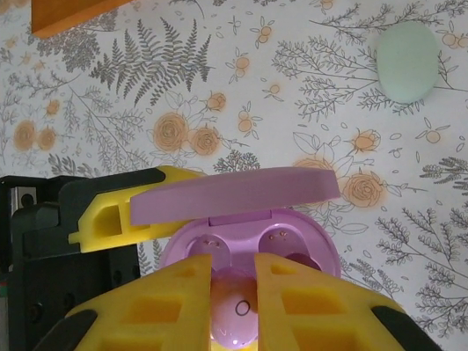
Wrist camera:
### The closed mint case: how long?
6.1 centimeters

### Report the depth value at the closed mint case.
24.9 centimeters

